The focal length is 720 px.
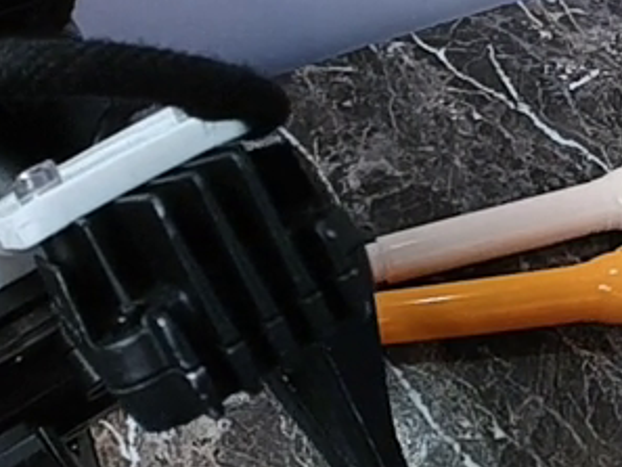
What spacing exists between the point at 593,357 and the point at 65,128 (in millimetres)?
352

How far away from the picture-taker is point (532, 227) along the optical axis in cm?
44.1

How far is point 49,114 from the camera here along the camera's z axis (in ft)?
0.522

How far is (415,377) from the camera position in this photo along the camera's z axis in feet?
1.370

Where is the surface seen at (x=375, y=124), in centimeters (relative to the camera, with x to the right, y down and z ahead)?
(5.1, -8.6, 56.3)

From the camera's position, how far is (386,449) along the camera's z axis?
157 mm

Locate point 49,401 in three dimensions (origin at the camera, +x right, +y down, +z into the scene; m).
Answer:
(-0.055, 0.035, 0.142)

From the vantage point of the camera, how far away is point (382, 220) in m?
0.498

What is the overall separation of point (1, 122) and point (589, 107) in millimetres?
500

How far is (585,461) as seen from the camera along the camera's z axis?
0.368m

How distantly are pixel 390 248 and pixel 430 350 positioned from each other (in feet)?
0.224

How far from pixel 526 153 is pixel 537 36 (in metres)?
0.157

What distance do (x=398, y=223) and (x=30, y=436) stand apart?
0.383 meters

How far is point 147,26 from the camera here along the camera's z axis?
1.925ft

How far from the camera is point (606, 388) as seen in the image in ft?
1.292

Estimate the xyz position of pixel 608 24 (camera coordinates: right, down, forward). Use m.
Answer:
(0.279, -0.199, 0.618)

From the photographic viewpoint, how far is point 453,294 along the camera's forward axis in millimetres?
414
